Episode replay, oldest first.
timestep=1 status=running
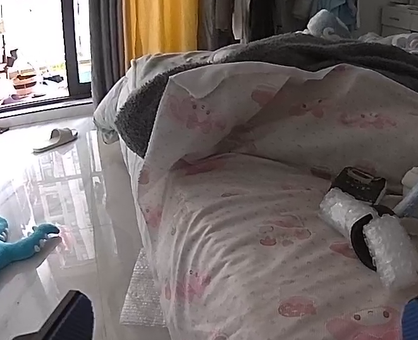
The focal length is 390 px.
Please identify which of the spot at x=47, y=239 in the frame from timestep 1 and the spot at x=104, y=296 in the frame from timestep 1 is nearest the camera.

The spot at x=104, y=296 in the frame from timestep 1

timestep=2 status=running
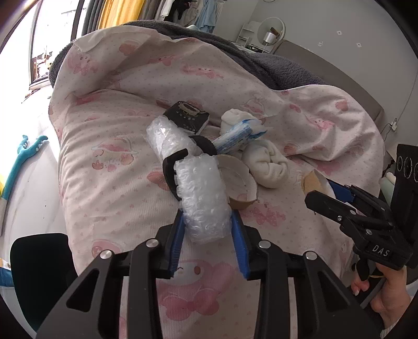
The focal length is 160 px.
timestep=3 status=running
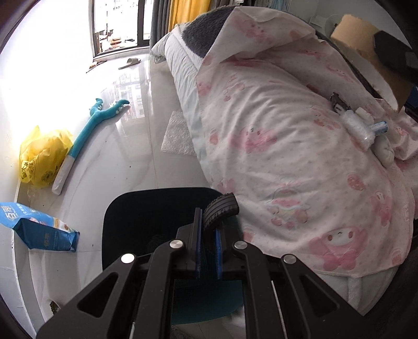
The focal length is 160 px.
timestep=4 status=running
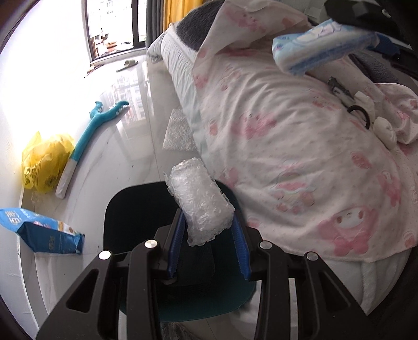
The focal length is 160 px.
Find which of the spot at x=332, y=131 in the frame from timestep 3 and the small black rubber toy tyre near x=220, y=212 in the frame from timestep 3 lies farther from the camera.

The spot at x=332, y=131 in the frame from timestep 3

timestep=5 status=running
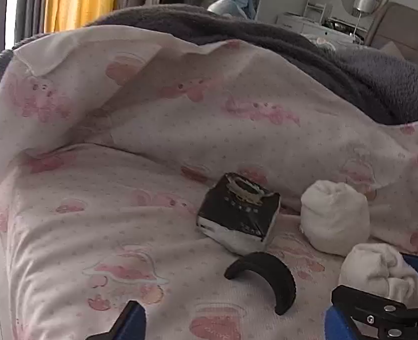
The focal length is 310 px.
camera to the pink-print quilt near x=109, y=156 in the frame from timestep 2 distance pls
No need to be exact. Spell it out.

Fifteen centimetres

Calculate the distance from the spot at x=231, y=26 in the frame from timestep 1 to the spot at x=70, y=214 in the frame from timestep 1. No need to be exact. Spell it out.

One hundred thirty-one centimetres

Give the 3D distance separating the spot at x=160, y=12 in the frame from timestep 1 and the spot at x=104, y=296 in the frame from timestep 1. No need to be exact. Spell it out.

One hundred fifty-four centimetres

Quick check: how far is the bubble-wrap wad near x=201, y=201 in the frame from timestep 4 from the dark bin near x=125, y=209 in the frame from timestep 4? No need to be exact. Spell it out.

Twenty-one centimetres

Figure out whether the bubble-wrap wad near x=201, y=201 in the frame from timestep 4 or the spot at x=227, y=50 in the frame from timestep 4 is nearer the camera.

The bubble-wrap wad near x=201, y=201 in the frame from timestep 4

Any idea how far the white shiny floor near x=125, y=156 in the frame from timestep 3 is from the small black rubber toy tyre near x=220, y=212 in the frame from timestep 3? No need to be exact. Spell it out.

Sixty-four centimetres

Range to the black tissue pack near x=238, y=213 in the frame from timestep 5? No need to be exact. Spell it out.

Twenty-four centimetres

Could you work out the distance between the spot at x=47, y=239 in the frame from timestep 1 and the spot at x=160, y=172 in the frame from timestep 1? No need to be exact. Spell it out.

Seventy-eight centimetres

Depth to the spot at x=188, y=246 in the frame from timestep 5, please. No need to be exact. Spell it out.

Twenty-two centimetres

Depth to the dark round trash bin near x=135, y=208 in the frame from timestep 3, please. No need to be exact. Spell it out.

Twenty-seven centimetres

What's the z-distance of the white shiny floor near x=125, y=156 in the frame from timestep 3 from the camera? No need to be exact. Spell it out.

Sixty-two centimetres

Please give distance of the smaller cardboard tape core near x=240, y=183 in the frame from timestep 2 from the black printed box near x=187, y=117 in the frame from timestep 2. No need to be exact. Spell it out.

Twelve centimetres

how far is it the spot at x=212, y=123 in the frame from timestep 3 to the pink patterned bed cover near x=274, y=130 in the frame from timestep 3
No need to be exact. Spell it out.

Fourteen centimetres

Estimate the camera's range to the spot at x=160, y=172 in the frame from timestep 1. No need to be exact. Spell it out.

Fifty-one centimetres

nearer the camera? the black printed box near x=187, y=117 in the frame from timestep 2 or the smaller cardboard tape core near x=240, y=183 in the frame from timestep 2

The smaller cardboard tape core

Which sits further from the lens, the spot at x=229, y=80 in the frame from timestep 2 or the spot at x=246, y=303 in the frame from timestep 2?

The spot at x=229, y=80 in the frame from timestep 2

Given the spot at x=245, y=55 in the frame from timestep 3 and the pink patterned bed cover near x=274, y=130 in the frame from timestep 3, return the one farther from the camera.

The spot at x=245, y=55 in the frame from timestep 3

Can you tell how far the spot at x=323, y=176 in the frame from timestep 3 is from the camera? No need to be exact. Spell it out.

Fourteen centimetres

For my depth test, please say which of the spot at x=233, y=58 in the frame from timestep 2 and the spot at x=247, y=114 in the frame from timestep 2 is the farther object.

The spot at x=233, y=58 in the frame from timestep 2

